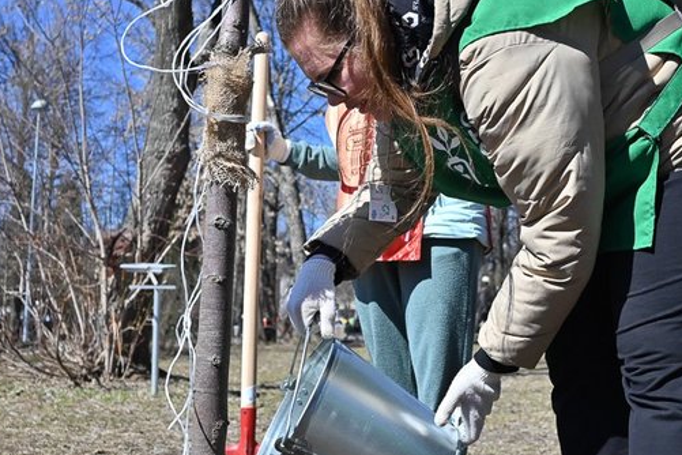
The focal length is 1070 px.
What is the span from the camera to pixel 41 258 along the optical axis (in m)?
9.17

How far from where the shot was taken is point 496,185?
2269 millimetres

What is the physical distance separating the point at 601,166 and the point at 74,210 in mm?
7742

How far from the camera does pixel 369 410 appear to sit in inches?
87.8

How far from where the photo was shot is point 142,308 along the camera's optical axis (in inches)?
373

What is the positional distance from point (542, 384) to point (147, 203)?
14.3 feet

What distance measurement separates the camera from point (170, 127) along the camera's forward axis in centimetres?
976

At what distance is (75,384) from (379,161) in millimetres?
6915

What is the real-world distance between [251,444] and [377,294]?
807 millimetres

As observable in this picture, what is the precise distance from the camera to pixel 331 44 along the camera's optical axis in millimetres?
2038

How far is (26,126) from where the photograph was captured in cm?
996

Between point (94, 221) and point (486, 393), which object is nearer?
point (486, 393)

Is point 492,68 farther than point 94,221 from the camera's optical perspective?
No

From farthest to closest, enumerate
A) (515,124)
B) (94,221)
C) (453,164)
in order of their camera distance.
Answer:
(94,221), (453,164), (515,124)

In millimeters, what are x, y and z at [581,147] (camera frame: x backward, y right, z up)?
(-1830, 419, 139)

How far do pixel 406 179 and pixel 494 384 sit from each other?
22.7 inches

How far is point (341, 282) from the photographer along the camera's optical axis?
2.52m

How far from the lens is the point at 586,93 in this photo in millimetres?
1839

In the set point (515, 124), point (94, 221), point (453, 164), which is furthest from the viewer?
point (94, 221)

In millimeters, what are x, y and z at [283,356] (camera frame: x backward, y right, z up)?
(-16934, -885, -2019)

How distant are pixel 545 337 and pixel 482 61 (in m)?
0.54

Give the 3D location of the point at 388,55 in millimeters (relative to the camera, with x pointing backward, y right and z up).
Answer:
(-1978, 89, 319)

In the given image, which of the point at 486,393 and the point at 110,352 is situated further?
the point at 110,352
